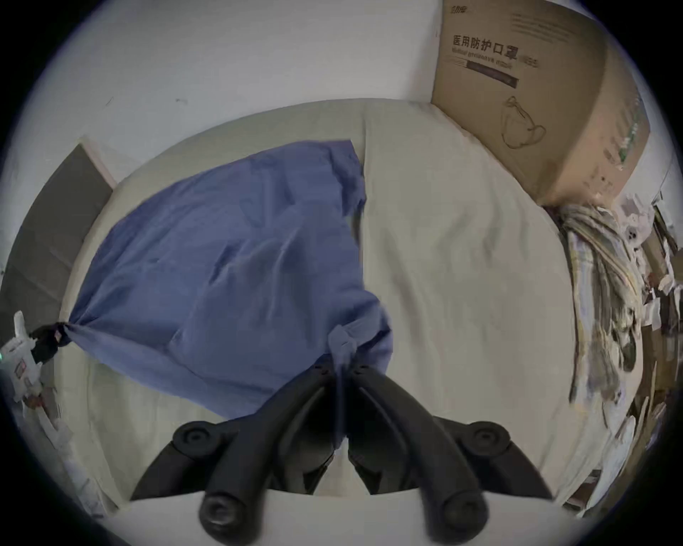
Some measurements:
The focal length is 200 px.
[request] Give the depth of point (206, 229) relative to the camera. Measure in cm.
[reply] 23 cm
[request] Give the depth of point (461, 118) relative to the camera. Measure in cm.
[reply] 43 cm
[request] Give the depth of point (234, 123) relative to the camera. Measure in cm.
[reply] 49 cm
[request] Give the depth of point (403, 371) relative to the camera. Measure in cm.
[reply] 16 cm
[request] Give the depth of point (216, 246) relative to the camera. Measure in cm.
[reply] 21 cm
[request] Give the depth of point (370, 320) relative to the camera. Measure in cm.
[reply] 16 cm
